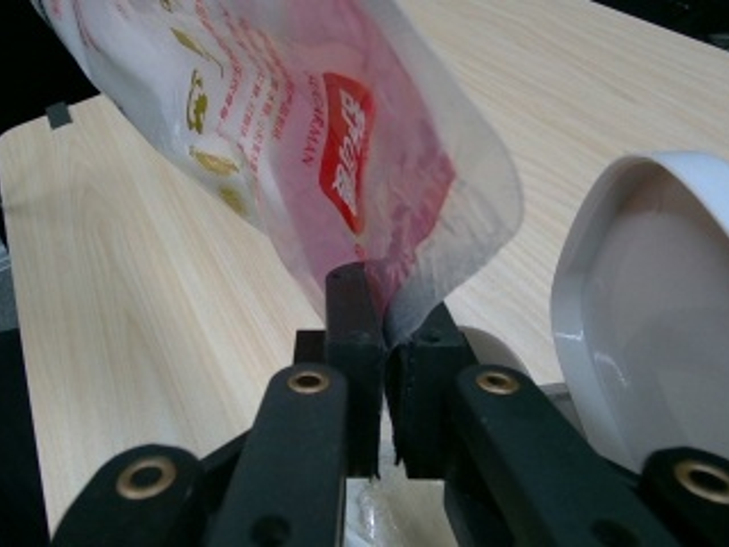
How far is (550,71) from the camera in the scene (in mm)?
445

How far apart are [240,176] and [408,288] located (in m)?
0.09

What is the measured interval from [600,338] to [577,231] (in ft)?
0.10

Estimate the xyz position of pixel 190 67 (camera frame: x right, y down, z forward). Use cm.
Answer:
(-5.2, -6.1, 14.4)

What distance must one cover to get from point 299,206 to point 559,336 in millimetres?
87

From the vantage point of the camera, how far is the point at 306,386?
7.4 cm

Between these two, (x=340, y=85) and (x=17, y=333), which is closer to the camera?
(x=340, y=85)

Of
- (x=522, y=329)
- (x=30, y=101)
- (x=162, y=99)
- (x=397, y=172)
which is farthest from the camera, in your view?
(x=30, y=101)

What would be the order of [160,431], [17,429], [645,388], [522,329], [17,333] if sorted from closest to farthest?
[645,388] → [160,431] → [522,329] → [17,429] → [17,333]

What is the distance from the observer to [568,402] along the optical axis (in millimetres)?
149

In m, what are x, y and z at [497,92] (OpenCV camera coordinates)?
(0.114, -0.156, 0.433)

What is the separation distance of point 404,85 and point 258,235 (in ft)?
0.89

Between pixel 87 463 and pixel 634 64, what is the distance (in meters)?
0.51

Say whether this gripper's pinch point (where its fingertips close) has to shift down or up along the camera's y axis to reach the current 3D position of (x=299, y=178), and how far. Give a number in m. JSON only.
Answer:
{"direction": "up", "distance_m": 0.033}

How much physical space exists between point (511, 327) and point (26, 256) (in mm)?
347

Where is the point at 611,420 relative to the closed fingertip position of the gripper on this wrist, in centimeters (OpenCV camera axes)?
(6.6, 3.4, 2.6)

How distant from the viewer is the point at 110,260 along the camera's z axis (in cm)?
34.5

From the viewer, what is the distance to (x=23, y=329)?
12.27 inches

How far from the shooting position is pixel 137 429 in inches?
10.32

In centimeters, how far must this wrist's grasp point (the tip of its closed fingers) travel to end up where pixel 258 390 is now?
18.0

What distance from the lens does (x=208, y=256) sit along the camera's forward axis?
0.34m

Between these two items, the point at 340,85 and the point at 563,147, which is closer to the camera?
the point at 340,85

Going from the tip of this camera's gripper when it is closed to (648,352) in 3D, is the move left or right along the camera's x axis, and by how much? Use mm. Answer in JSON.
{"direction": "right", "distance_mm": 66}

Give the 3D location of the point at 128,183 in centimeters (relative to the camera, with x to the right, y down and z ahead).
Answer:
(-19.6, -7.5, 39.9)

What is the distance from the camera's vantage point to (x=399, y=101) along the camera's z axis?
9.0 centimetres

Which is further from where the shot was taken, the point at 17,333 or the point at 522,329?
the point at 17,333

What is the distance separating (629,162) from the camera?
4.41 inches
